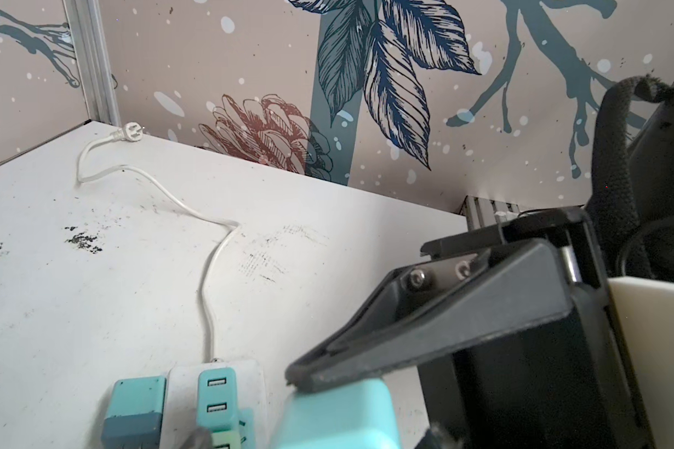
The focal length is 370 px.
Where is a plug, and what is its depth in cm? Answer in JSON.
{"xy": [130, 431], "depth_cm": 27.0}
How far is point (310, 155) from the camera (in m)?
0.69
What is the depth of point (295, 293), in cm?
43.3
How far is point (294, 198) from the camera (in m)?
0.59
